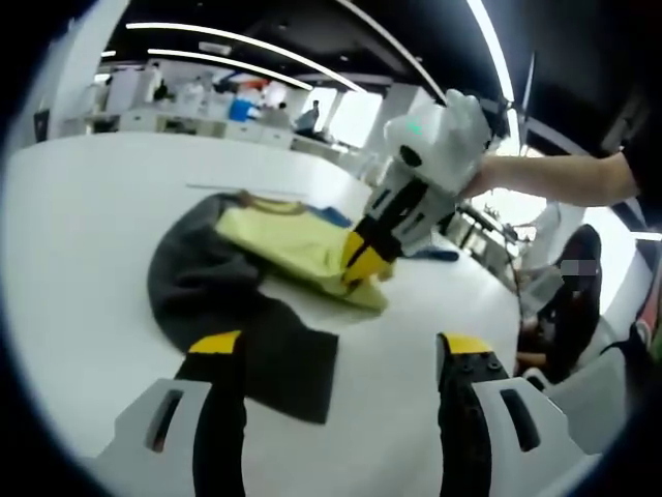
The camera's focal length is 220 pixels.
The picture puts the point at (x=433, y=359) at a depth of 8.2 in.
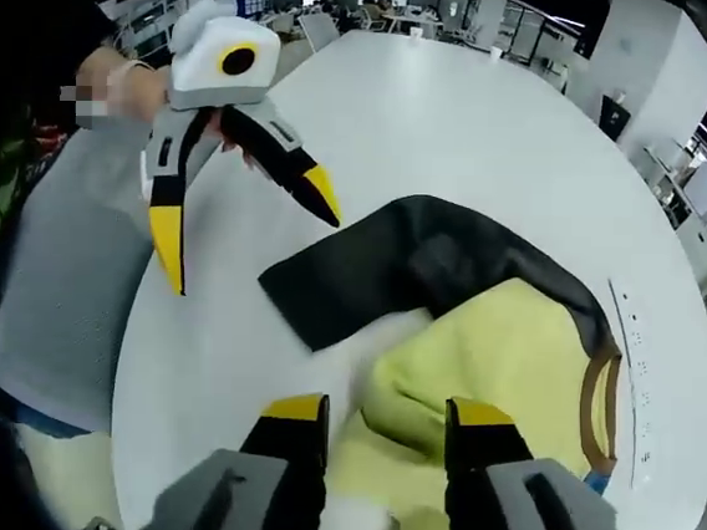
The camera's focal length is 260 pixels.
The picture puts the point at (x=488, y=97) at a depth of 19.9 in.
